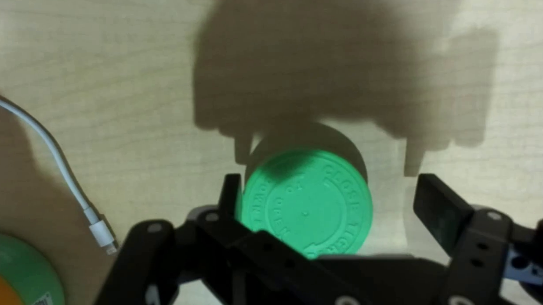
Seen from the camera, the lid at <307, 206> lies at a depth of 170 millimeters.
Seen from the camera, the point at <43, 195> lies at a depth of 199 millimeters.
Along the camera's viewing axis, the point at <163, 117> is 186 millimeters out.
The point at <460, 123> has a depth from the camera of 177 millimeters.
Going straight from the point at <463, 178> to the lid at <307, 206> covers 91 millimeters.
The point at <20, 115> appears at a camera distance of 189 millimeters.
